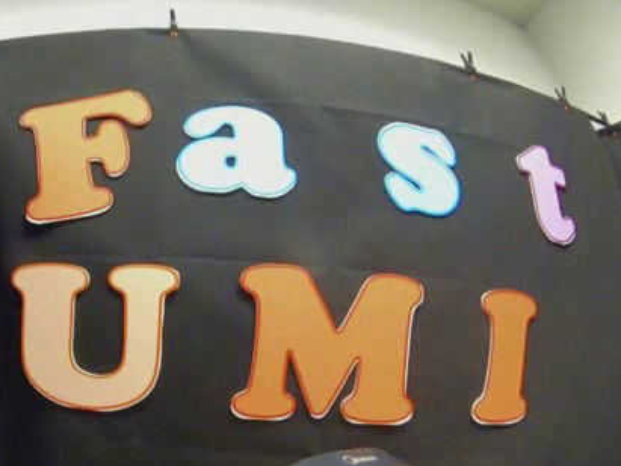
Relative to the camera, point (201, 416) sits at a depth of seventy-nine centimetres.
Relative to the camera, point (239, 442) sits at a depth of eighty centimetres.
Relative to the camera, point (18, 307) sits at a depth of seventy-seven centimetres.
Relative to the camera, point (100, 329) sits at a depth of seventy-nine centimetres.
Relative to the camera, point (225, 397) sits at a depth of eighty-one centimetres.
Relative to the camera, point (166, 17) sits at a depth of one hundred eight centimetres.
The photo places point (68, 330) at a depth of seventy-seven centimetres.
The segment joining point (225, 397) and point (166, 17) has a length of ninety-nine centimetres.
